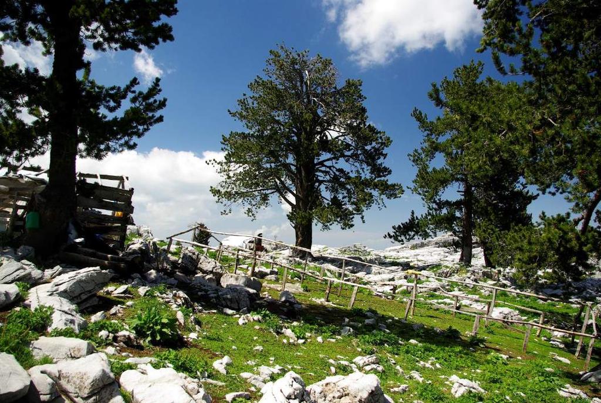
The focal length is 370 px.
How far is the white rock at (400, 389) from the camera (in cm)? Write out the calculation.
Opposite edges: (390, 391), (409, 385)
Physical size: about 38.4 cm
Size in pixels = sqrt((409 - 390)^2 + (391 - 385)^2) = 20 px
Depth = focal length * physical size / size in pixels = 370 * 38.4 / 20 = 710.4 cm
